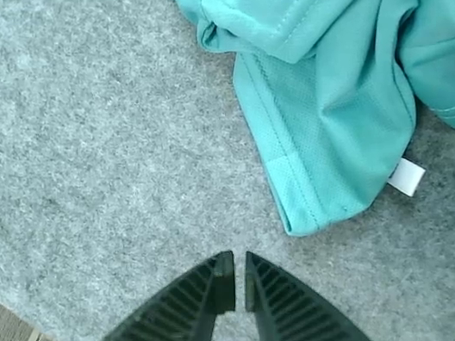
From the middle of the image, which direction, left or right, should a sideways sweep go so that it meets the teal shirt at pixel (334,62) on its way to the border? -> right
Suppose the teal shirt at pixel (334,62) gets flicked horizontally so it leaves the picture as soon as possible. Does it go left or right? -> right
